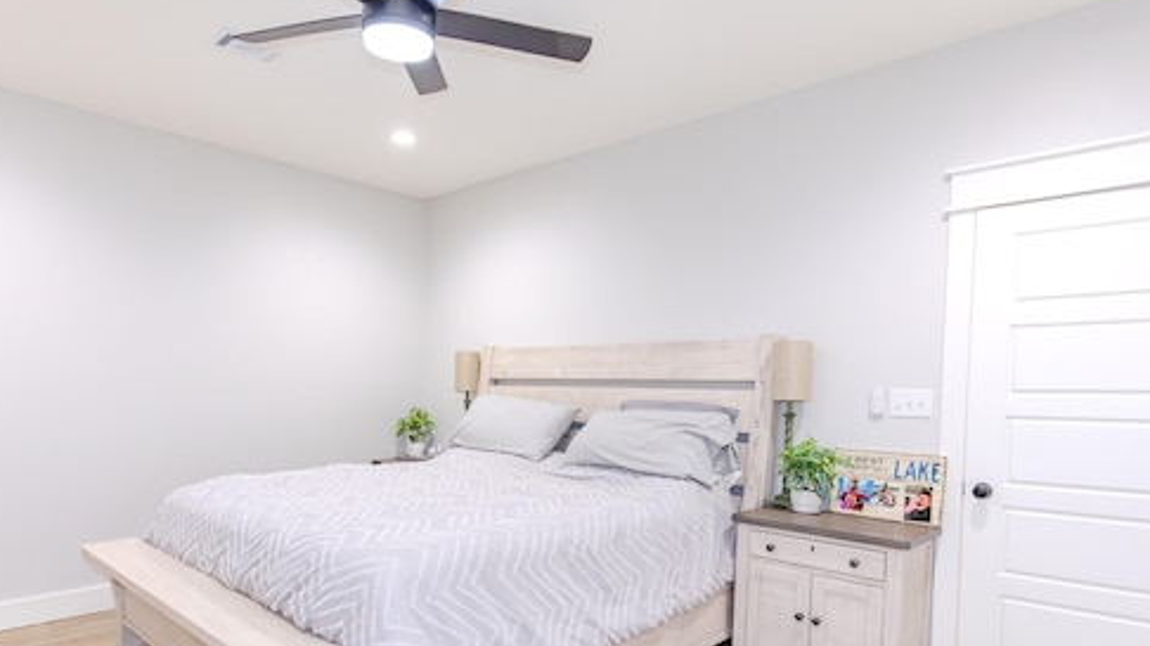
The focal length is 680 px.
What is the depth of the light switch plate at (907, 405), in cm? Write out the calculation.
Endpoints: (886, 403), (934, 403)
Actual size: about 20.4 cm
Size in the image = 934 - 886 = 48 px
Depth = focal length * actual size / size in the image = 680 * 20.4 / 48 = 289.0 cm
